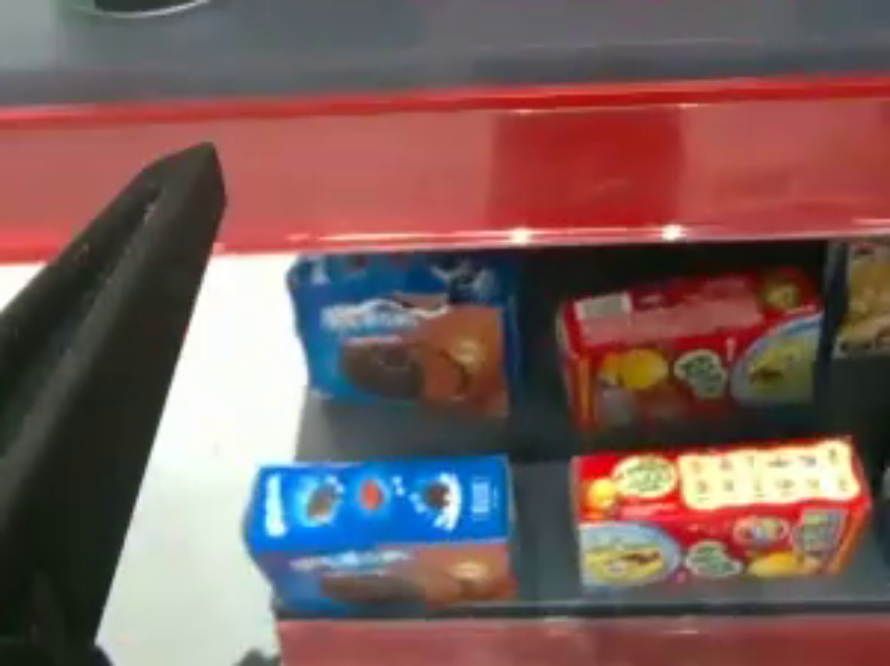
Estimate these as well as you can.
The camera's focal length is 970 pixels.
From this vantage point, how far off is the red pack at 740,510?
47.4 centimetres

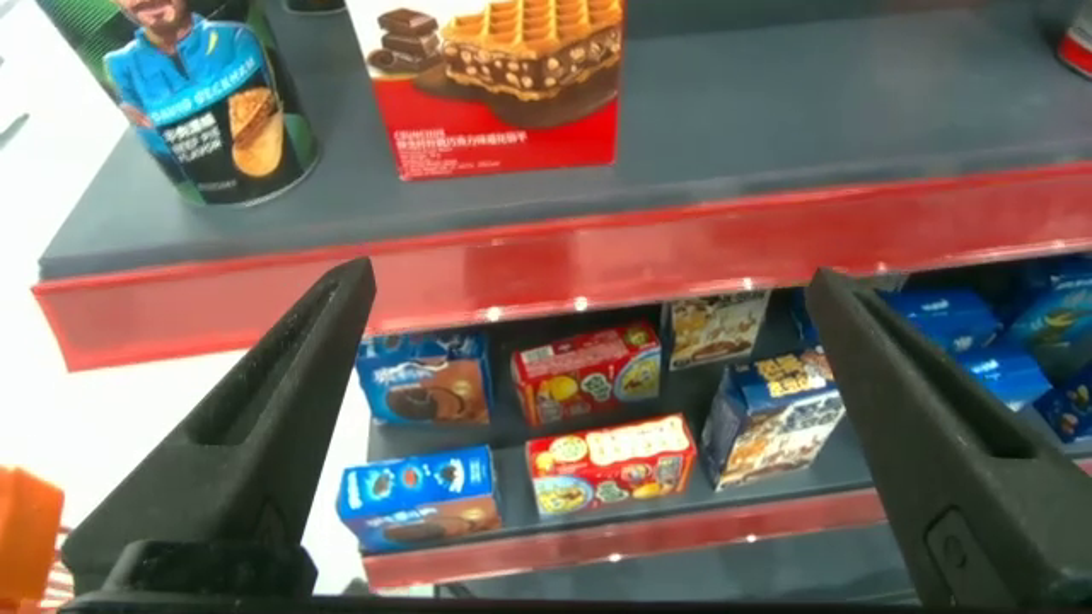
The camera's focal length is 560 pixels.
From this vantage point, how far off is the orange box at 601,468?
48.1 centimetres

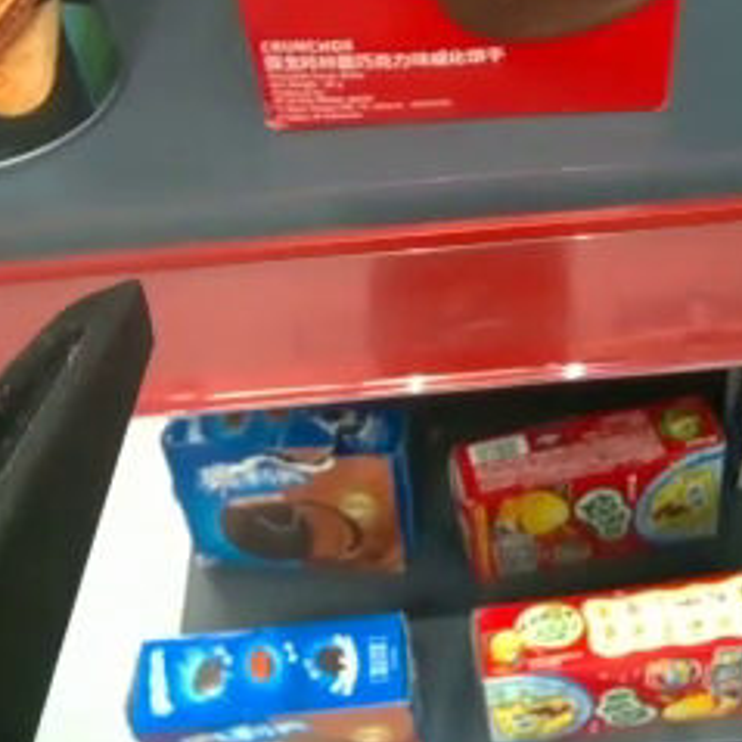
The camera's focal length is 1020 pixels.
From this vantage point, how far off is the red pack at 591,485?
56.3 centimetres

